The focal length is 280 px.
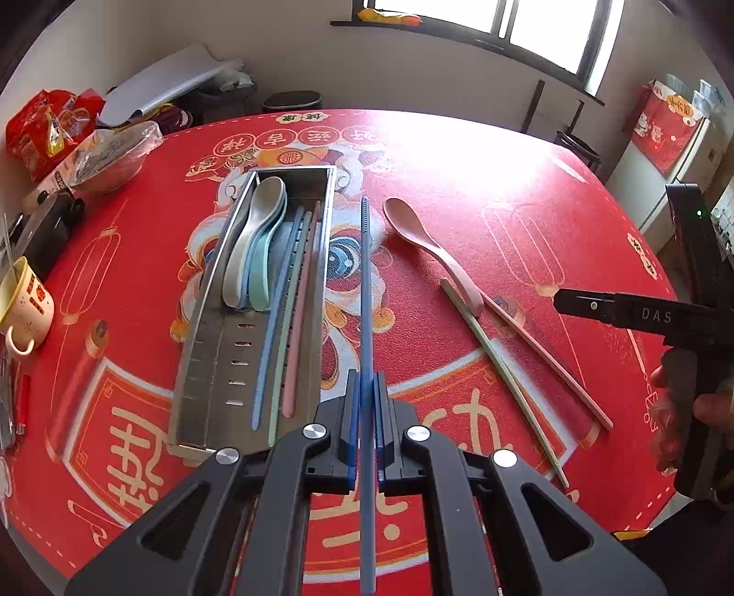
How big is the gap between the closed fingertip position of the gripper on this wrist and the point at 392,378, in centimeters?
8.0

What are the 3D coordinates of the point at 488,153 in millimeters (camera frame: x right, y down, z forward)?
(225, -275, 423)

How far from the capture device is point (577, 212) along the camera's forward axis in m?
0.36

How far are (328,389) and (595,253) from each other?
41.1 cm

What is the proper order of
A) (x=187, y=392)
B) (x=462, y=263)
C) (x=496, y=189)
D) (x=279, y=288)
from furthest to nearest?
(x=496, y=189), (x=462, y=263), (x=279, y=288), (x=187, y=392)

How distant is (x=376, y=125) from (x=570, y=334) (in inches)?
17.73

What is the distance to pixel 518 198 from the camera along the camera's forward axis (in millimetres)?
352

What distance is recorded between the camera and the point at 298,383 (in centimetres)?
19.3

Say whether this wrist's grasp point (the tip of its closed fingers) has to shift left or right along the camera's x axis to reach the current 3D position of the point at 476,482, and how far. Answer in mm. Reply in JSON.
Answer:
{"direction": "right", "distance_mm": 30}

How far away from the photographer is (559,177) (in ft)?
1.40

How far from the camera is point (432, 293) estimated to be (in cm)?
24.8

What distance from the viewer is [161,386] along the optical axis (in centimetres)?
18.1

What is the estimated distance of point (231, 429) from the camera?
17.2 centimetres

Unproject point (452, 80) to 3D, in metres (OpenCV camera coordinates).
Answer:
(0.398, -1.019, 0.934)

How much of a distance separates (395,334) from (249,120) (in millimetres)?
512

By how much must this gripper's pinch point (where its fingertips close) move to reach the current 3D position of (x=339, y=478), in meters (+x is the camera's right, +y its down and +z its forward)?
(-0.006, 0.009, -0.070)

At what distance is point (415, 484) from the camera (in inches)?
2.43

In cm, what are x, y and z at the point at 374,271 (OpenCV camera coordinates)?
(0.9, -3.1, 25.6)

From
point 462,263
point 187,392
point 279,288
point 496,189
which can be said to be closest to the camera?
point 187,392

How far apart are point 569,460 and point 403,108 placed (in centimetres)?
136.9

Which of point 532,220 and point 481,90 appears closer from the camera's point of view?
point 532,220

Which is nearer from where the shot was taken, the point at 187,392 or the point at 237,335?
the point at 187,392

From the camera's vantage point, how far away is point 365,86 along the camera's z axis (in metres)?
0.95

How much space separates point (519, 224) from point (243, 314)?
336 millimetres

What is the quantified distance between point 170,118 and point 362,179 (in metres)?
0.67

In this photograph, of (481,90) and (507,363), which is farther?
(481,90)

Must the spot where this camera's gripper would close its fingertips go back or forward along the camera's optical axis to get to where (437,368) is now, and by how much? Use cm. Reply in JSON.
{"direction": "forward", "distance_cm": 8.1}
